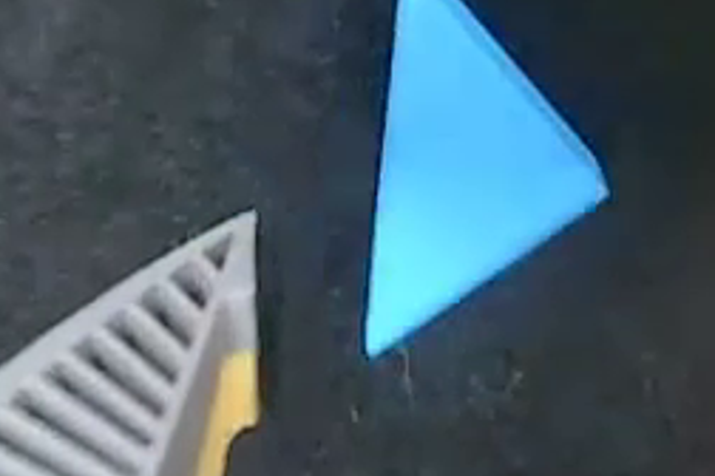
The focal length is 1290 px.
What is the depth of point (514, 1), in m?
0.137
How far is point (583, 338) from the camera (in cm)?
15.4
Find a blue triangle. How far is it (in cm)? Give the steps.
Location: (469, 165)
Edges: (381, 153), (601, 174)
Apparent size = sqrt((601 - 381)^2 + (174 - 153)^2) = 221 px
True size ≈ 2.4 cm
Depth = focal length * true size / apparent size = 1290 * 2.4 / 221 = 14.0 cm
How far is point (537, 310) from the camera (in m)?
0.152
